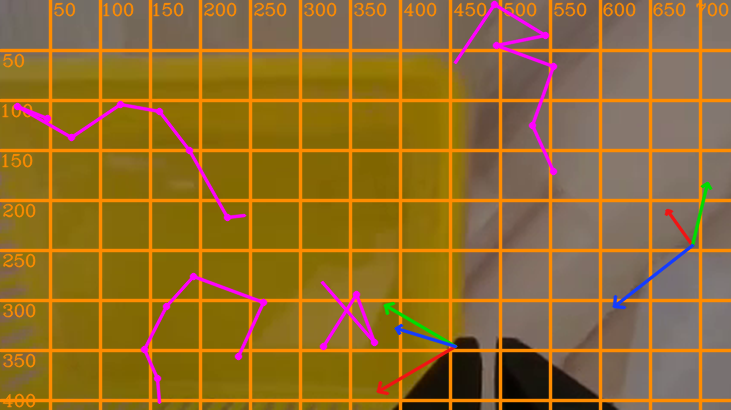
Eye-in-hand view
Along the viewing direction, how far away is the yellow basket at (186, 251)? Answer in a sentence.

As far as I can tell, the yellow basket at (186, 251) is 318mm from the camera.

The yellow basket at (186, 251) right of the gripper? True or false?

false

